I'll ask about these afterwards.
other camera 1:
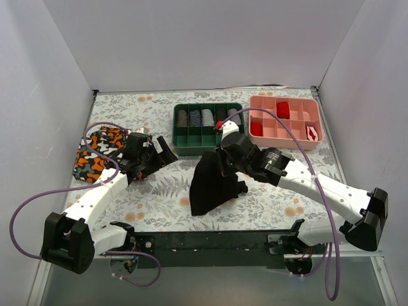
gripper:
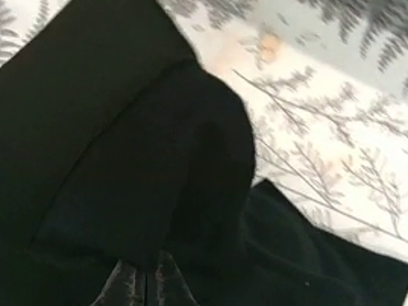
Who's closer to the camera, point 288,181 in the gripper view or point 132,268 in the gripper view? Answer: Point 132,268 in the gripper view
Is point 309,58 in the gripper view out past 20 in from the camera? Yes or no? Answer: No
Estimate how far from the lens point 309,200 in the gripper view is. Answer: 13.3 in
